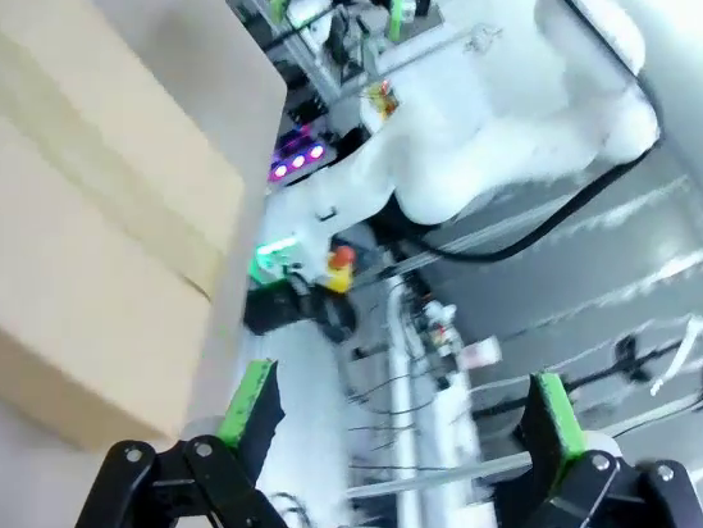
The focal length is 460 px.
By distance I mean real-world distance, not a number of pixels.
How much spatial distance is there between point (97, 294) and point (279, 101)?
669 mm

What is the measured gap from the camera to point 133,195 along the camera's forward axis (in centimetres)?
27.6

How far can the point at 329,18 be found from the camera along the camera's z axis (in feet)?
5.524

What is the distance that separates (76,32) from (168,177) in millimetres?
131

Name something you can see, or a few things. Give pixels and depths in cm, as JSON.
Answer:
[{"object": "box", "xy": [76, 205], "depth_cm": 23.1}]

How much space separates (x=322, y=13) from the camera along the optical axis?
1.625 m

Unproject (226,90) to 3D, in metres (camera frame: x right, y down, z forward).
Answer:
(-0.191, -0.261, 0.652)

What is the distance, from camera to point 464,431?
4.040 ft

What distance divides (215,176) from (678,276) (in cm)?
294.9

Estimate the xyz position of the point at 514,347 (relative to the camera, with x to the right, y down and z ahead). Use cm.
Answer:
(98.6, 51.2, 268.1)

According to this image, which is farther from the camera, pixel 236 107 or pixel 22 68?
pixel 236 107

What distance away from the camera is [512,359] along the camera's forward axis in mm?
2650

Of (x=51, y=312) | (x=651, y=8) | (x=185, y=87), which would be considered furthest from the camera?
(x=651, y=8)

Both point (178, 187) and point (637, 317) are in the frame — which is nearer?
point (178, 187)

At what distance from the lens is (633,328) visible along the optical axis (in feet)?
7.856

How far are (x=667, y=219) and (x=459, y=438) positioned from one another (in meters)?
2.387

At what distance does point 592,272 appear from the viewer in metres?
2.648

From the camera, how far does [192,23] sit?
625mm
